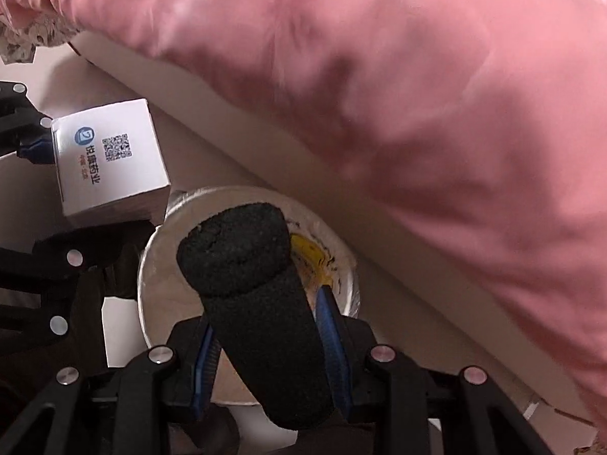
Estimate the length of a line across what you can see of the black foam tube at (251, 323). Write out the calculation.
Physical size ≈ 2.7 cm
Edges: (216, 334), (309, 307)
Apparent size = √((309 − 216)² + (334 − 307)²) = 97 px
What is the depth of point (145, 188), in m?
0.107
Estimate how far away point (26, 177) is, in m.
0.232
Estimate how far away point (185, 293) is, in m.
0.450
